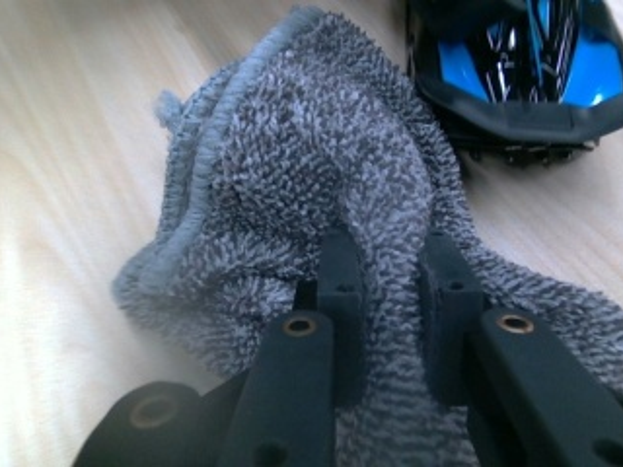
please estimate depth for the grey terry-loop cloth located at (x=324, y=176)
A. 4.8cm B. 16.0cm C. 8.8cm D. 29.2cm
C
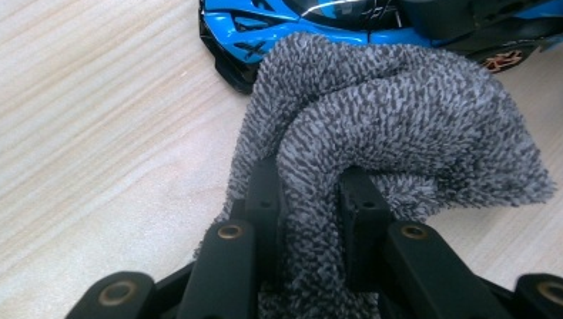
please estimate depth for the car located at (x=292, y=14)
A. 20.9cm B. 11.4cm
B
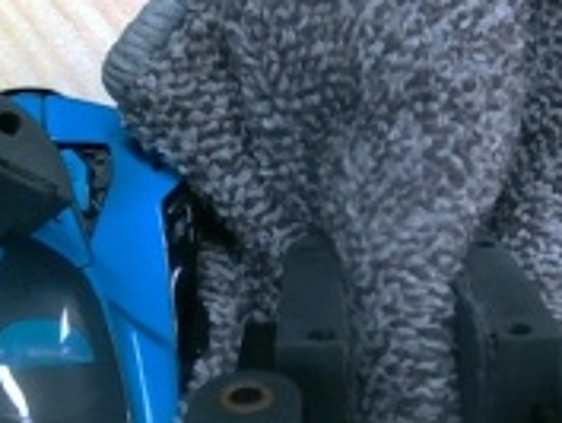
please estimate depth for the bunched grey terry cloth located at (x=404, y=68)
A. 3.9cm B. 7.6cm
B
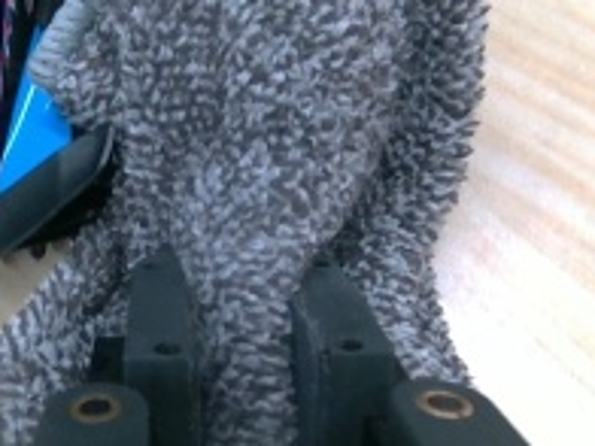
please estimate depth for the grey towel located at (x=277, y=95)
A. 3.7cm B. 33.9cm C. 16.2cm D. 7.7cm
D
